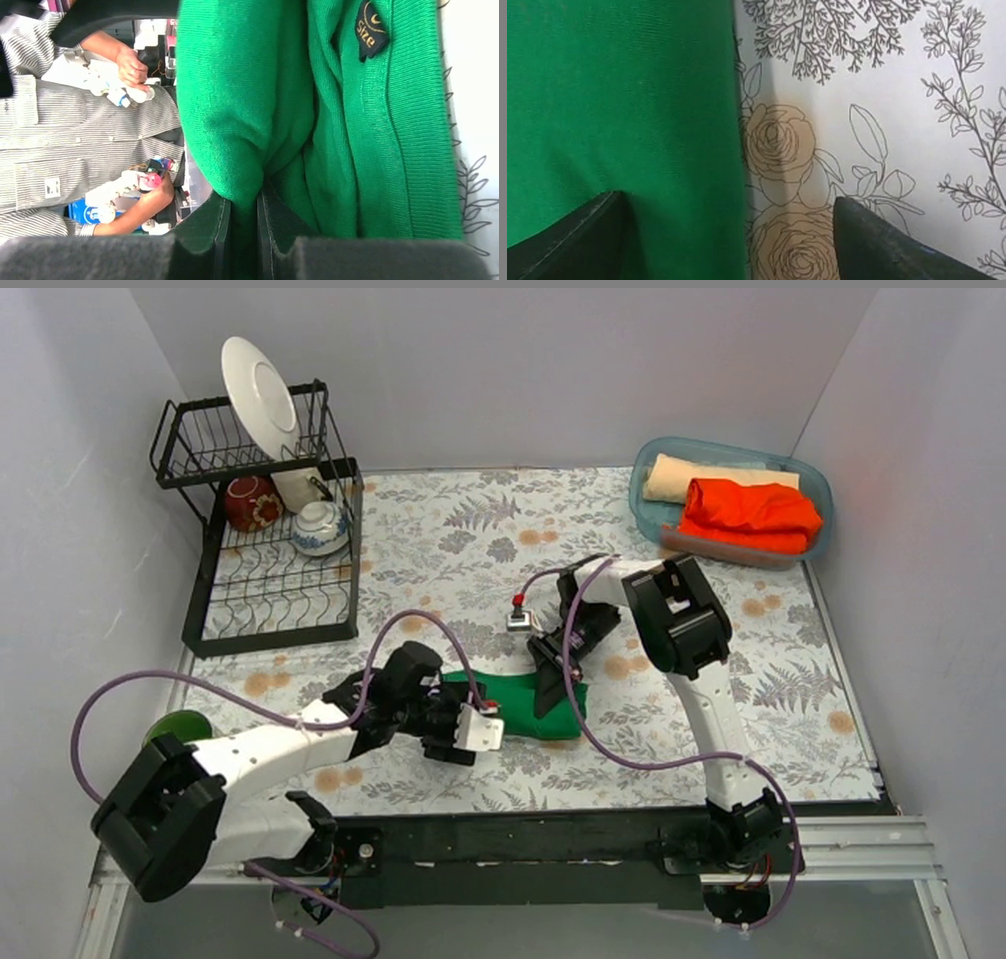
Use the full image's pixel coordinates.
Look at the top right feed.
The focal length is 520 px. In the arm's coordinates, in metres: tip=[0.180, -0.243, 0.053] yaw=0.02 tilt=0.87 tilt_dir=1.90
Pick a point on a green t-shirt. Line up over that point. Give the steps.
Green t-shirt: pixel (603, 87)
Spot straight below the gripper: (736, 202)
Error right in the image ≈ -0.032 m
Error up in the image ≈ 0.035 m
Image right, in the arm's axes = (cos(yaw), sin(yaw)) = (cos(0.02), sin(0.02)) = (1.000, 0.020)
Image up, in the arm's axes = (-sin(yaw), cos(yaw)) = (-0.020, 1.000)
Move = error right × image right + error up × image up = -0.032 × (1.000, 0.020) + 0.035 × (-0.020, 1.000) = (-0.033, 0.034) m
Goal = tip + move = (0.180, -0.243) + (-0.033, 0.034) = (0.147, -0.209) m
Length of the move = √((-0.033)² + 0.034²) = 0.047 m
Lined up before moving (within 0.02 m)? 0.047 ≥ 0.02, so no
